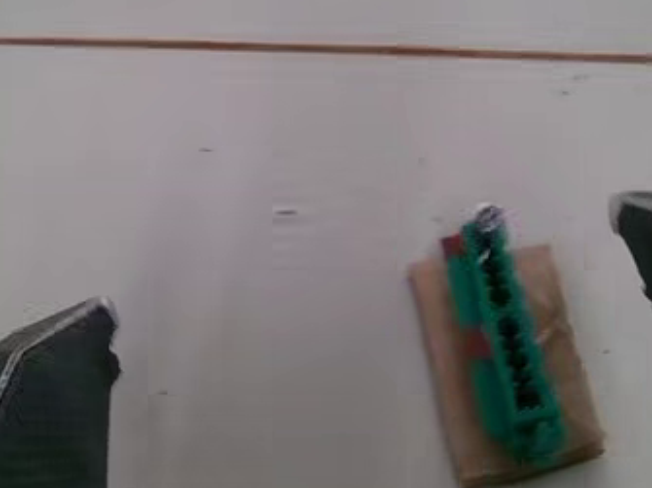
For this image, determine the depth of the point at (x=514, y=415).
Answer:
0.122m.
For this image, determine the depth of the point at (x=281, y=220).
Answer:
0.166m.
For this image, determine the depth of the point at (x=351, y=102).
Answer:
0.189m.
